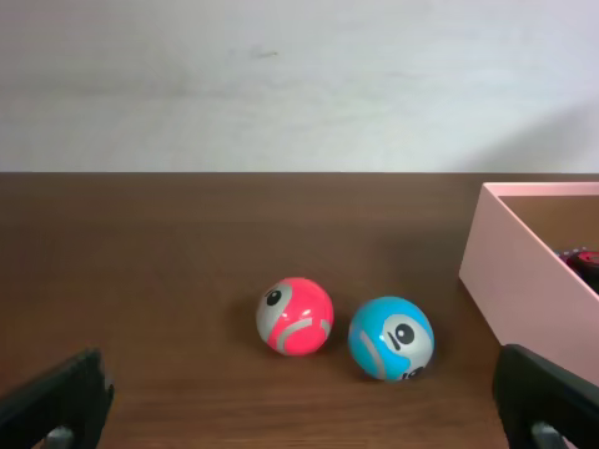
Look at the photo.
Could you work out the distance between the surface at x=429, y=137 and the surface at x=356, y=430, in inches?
18
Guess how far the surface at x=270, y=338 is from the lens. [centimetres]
29
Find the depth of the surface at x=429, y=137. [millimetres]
606
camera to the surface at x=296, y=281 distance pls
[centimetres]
31
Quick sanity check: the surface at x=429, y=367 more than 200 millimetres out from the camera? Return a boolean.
True
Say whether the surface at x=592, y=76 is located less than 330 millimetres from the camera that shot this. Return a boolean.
False
